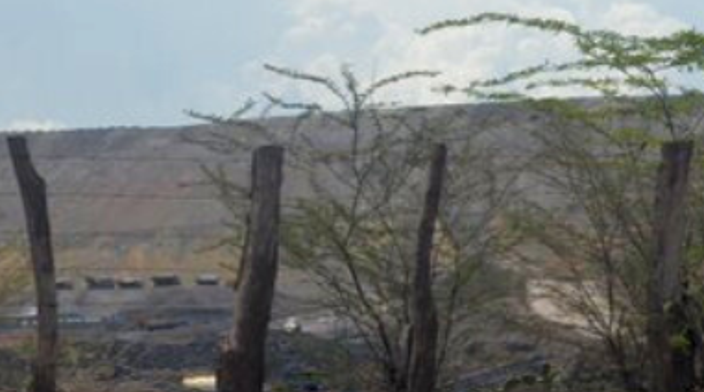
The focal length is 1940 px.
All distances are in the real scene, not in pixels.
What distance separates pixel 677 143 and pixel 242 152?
2711 mm

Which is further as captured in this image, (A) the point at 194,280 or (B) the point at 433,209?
(A) the point at 194,280

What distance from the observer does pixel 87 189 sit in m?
11.7

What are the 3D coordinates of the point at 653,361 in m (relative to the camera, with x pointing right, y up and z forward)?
(1.49, -0.82, 9.83)

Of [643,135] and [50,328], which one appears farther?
[643,135]

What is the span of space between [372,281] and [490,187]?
0.89m

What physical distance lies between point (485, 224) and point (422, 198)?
412 millimetres

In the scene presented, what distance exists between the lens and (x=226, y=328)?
1202cm

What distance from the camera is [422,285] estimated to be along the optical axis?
960cm

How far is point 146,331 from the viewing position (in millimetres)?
11794

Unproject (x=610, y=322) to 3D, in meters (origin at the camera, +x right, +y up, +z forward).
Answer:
(1.42, -0.70, 10.83)

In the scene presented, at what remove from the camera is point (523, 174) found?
1117cm

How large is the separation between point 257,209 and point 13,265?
203cm

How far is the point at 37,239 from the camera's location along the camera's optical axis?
926 centimetres

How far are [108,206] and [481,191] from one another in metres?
2.36

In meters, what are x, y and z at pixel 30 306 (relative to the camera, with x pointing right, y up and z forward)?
(-1.79, -0.61, 10.72)

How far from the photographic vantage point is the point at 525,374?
36.5ft

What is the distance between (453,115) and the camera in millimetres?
11099

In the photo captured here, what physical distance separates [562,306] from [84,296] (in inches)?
112

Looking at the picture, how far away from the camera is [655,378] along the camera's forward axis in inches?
385
